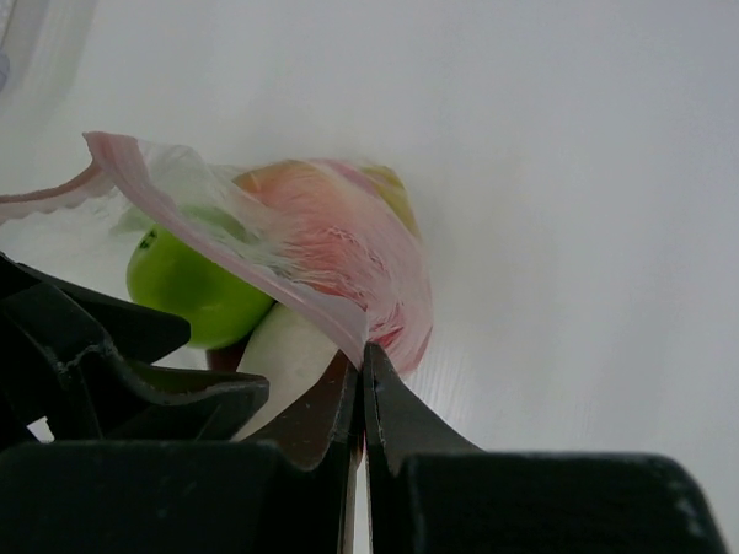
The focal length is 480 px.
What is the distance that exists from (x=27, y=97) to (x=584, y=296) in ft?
1.813

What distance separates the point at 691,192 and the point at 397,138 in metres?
0.324

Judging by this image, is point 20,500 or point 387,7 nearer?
point 20,500

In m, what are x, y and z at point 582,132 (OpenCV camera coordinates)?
(0.222, -0.151, 0.500)

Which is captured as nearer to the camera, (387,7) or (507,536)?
(507,536)

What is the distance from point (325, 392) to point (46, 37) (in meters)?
0.503

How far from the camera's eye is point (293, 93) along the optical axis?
18.21 inches

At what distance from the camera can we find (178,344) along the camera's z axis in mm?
221

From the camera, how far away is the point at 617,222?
19.45 inches

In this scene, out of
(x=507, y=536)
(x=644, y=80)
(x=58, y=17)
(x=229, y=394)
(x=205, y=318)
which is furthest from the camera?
(x=644, y=80)

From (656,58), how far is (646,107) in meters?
0.060

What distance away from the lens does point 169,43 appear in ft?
1.485

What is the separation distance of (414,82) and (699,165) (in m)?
0.322

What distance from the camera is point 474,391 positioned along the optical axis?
0.453m

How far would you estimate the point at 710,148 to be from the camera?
52.0cm

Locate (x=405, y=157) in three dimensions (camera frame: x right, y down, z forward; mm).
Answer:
(35, -116, 470)

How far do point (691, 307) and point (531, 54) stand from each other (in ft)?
1.027

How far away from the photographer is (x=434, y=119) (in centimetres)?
47.9

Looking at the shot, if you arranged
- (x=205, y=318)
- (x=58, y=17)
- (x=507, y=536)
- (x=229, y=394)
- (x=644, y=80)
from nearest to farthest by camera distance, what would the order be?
1. (x=507, y=536)
2. (x=229, y=394)
3. (x=205, y=318)
4. (x=58, y=17)
5. (x=644, y=80)

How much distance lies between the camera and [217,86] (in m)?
0.454

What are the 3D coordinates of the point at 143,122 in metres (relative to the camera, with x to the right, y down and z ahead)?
(-0.206, -0.141, 0.441)

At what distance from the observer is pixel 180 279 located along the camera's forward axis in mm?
247

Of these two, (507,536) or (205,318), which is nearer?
(507,536)
